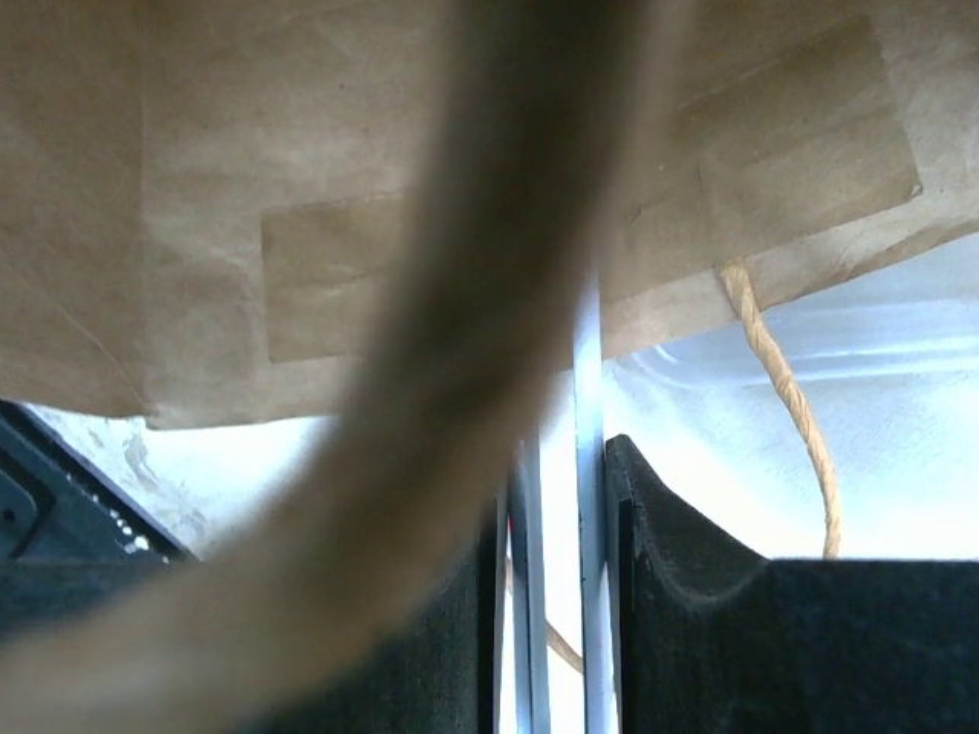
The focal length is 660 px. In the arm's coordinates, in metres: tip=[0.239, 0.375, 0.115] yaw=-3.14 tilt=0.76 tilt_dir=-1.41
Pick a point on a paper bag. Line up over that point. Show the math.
Paper bag: at (165, 144)
Going straight down, the gripper lands at: (603, 379)
Gap right in the picture ≈ -0.096 m
Gap up in the picture ≈ 0.069 m
Picture right, in the arm's axes = (cos(yaw), sin(yaw)) = (cos(-3.14), sin(-3.14)) = (-1.000, -0.002)
Picture up, in the arm's axes = (-sin(yaw), cos(yaw)) = (0.002, -1.000)
Move = gap right × picture right + gap up × picture up = -0.096 × (-1.000, -0.002) + 0.069 × (0.002, -1.000) = (0.096, -0.069) m
New position = tip + move = (0.239, 0.375) + (0.096, -0.069) = (0.335, 0.306) m
Distance to move = √(0.096² + (-0.069)²) = 0.118 m
Lined up already (within 0.02 m)? 0.118 ≥ 0.02, so no
